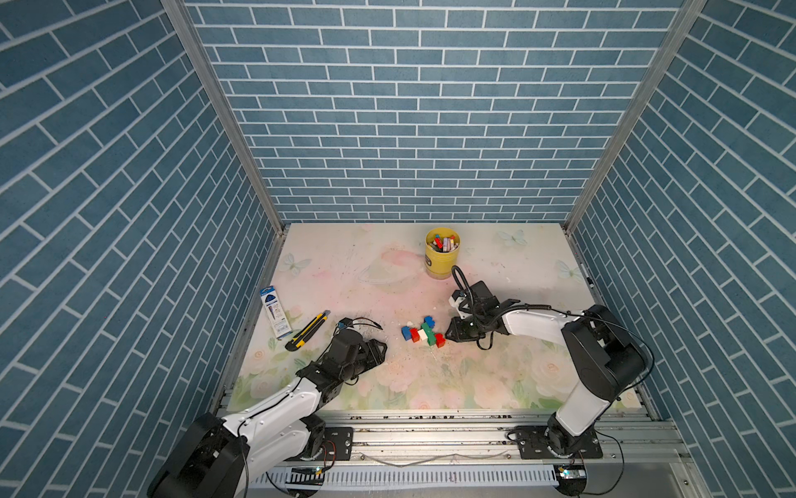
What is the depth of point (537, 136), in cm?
97.5
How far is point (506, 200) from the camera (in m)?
1.174
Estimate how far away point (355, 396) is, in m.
0.828
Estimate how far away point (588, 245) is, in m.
1.172
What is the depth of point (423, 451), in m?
0.746
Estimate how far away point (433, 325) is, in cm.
95.2
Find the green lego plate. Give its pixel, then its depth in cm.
(430, 333), 90.9 cm
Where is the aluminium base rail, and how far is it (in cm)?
(393, 449), 74.7 cm
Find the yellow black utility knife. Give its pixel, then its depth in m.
(298, 340), 0.905 m
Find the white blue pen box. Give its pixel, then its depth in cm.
(277, 318), 95.9 cm
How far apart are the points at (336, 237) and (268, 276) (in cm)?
28.4
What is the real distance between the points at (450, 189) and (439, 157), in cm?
14.5
